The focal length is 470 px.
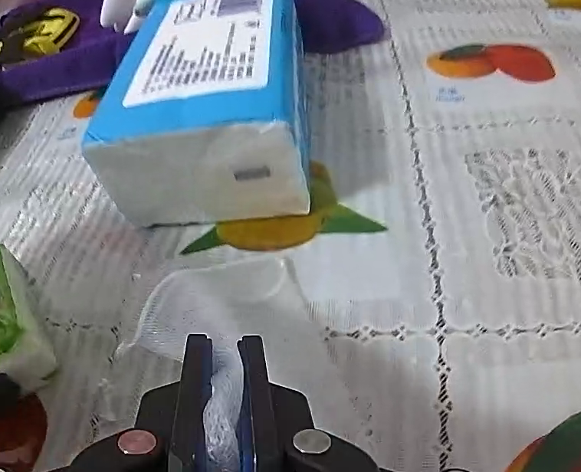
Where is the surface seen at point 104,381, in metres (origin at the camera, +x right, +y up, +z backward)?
(-0.071, -0.058, -0.167)

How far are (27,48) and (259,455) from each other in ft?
1.328

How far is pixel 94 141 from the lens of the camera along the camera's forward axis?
179 millimetres

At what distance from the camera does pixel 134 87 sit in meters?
0.197

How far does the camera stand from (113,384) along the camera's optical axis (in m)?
0.166

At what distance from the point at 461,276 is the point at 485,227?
2.8cm

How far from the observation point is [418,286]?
0.575 feet

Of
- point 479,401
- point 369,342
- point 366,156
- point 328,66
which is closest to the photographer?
point 479,401

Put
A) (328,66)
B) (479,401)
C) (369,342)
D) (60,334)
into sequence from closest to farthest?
(479,401), (369,342), (60,334), (328,66)

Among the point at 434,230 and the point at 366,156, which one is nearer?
the point at 434,230

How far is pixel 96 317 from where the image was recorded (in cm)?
18.7

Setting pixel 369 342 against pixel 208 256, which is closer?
pixel 369 342

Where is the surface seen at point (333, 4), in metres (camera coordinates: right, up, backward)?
(0.034, 0.159, -0.299)

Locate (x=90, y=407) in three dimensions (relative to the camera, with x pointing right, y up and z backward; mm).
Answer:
(-75, -67, -161)

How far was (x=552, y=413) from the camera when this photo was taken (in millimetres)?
134

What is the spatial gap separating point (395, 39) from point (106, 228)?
226 millimetres

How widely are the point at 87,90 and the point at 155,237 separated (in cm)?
18.0

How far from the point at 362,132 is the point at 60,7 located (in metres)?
0.417

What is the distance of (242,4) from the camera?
0.236m

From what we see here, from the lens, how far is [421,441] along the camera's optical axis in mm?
137

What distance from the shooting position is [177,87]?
188mm

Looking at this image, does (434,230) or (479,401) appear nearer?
(479,401)

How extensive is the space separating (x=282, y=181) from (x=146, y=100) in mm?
67
